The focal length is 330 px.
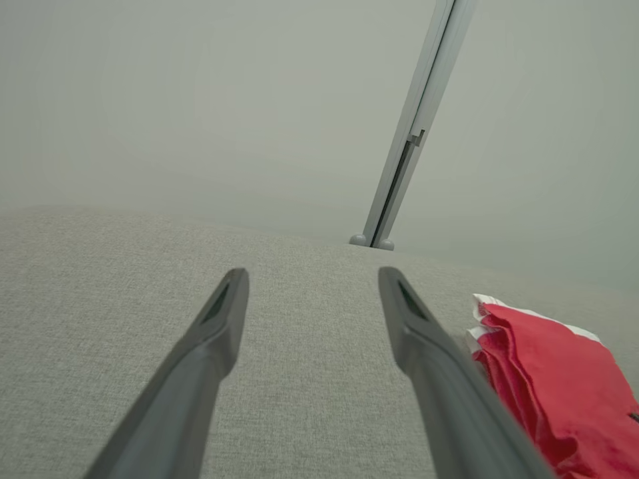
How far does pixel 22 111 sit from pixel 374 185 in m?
0.74

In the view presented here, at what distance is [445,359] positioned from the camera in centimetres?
7.0

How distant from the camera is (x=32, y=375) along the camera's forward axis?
0.19 meters

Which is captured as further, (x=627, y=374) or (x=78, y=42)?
(x=78, y=42)

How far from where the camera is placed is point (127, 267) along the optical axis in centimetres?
30.2

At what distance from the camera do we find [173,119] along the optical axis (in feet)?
2.19

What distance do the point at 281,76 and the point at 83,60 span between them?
14.66 inches

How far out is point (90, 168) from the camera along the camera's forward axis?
699 millimetres

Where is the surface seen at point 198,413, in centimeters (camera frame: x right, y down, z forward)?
(-2.4, 3.5, 6.3)

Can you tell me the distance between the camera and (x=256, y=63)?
0.64 m

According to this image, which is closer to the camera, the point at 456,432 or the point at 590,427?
the point at 456,432

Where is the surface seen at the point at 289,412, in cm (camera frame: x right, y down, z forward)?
(-1.9, 11.1, 20.3)

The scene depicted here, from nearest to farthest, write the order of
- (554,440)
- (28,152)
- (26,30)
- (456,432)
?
(456,432) → (554,440) → (26,30) → (28,152)

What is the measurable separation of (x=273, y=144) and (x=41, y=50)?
0.46m

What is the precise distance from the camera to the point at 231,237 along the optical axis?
398 millimetres

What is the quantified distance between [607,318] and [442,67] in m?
0.53

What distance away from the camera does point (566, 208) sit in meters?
0.82

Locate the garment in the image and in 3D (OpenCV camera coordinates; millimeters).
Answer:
(554, 378), at (156, 93, 208)
